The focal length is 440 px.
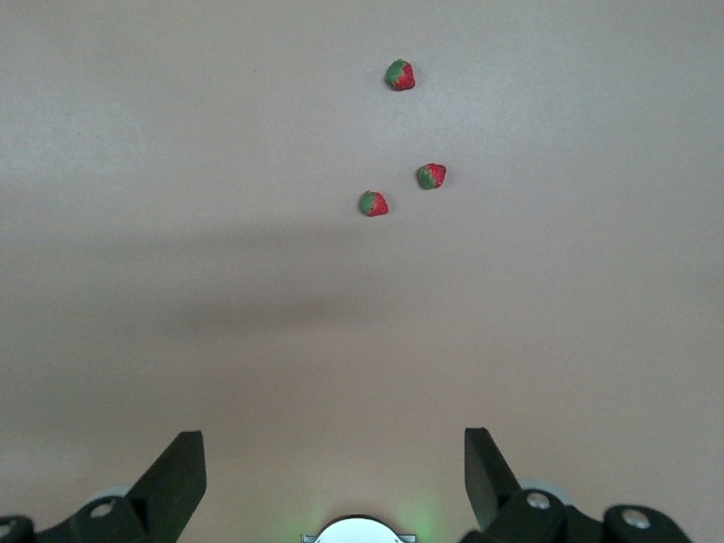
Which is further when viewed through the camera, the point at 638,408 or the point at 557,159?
the point at 638,408

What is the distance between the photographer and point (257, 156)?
1.898 feet

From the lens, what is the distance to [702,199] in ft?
1.845

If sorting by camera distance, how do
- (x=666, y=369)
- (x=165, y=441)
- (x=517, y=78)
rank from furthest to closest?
1. (x=165, y=441)
2. (x=666, y=369)
3. (x=517, y=78)

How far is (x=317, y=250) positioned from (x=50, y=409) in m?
0.486

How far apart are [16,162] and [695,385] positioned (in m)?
0.994

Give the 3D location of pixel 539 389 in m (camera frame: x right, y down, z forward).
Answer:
(0.258, 0.171, 0.638)

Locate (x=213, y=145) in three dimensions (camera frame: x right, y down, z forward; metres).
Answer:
(-0.194, -0.164, 0.577)

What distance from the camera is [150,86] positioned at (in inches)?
22.10

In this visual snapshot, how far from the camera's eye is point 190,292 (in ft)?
2.049

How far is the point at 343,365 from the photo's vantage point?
0.641 m

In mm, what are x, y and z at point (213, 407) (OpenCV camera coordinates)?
(-224, 205, 665)

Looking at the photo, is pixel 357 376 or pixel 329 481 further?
pixel 329 481

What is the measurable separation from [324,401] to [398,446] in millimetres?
134

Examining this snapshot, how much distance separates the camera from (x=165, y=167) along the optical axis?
585 millimetres

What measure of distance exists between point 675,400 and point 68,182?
90.7cm

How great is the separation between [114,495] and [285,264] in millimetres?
506

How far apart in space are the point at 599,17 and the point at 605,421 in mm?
544

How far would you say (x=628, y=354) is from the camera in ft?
2.033

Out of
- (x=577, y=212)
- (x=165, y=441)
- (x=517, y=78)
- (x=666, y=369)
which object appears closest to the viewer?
(x=517, y=78)

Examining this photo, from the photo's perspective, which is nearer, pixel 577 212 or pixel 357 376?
pixel 577 212

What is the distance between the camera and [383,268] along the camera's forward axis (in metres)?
0.607

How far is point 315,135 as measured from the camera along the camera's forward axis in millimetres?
569
